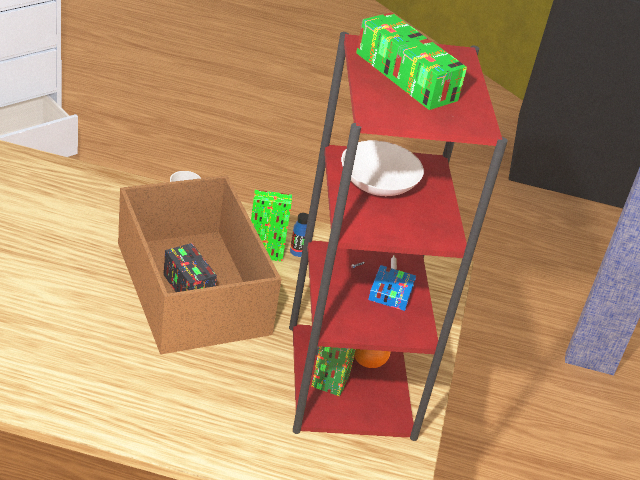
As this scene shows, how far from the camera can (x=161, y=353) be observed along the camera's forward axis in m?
2.41

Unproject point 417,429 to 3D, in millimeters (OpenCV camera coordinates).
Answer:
(202, 392, 2305)

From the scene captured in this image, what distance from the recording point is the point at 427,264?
109.56 inches

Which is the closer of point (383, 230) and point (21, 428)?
point (383, 230)

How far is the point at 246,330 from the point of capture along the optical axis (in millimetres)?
2468

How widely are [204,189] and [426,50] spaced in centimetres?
89.7

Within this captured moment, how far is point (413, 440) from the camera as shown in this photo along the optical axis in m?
2.33

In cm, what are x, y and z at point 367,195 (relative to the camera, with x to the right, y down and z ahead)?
(9.0, -8.4, 210.4)

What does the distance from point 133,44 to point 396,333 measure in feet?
9.10

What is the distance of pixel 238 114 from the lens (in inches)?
170.03

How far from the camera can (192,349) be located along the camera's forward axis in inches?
96.07

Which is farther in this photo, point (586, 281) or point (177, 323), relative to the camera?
point (586, 281)

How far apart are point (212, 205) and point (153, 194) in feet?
0.52

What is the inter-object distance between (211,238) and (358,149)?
691mm

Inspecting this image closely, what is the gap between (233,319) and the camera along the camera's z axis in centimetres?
242.9

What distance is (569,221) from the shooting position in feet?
13.41

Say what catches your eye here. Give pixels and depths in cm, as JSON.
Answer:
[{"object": "bowl", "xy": [385, 168], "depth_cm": 217.0}, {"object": "bottle", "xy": [298, 235], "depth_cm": 269.3}]
